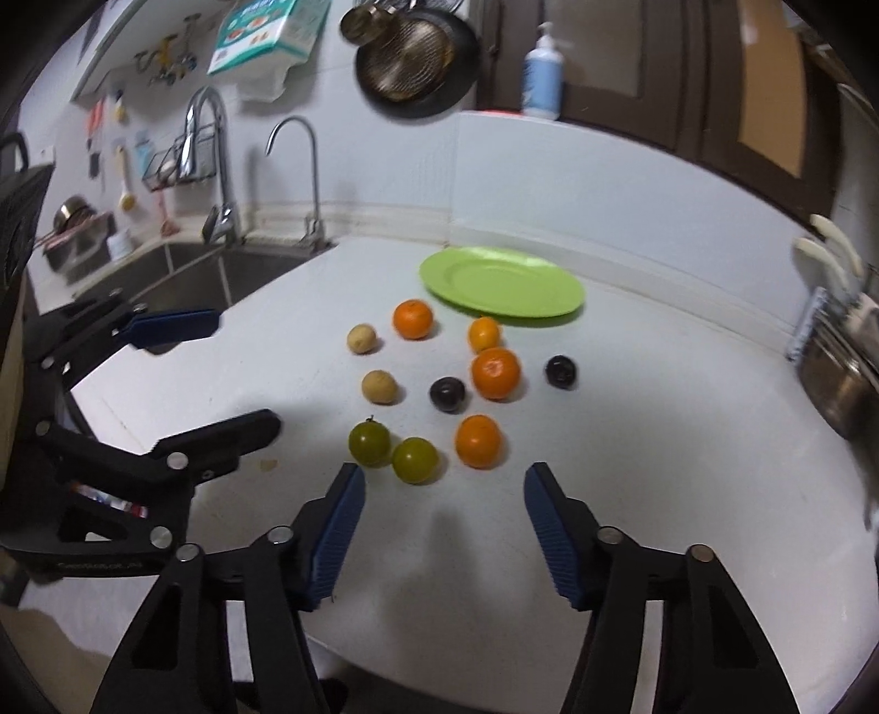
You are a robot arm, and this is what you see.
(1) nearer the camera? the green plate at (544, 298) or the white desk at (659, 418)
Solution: It's the white desk.
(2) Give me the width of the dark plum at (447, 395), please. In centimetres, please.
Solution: About 2.8 cm across.
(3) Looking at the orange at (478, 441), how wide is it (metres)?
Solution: 0.033 m, roughly.
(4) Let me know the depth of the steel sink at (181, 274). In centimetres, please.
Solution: 53.0 cm, roughly.
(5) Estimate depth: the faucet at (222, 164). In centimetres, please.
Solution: About 48.8 cm.
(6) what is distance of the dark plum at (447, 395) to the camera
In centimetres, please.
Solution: Depth: 24.5 cm.
